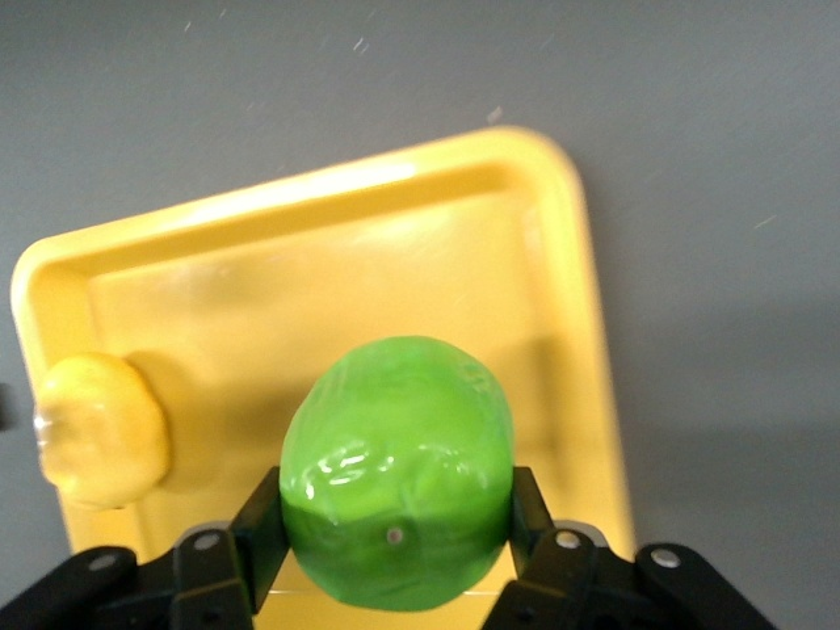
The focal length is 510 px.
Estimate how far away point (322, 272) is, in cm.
28.0
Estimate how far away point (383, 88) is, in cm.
26.2
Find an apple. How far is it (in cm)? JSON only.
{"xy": [394, 487], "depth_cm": 13.8}
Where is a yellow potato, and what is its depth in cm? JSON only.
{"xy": [99, 427], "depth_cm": 27.1}
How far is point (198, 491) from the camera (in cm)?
31.6
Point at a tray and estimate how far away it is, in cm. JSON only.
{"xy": [394, 263], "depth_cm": 26.9}
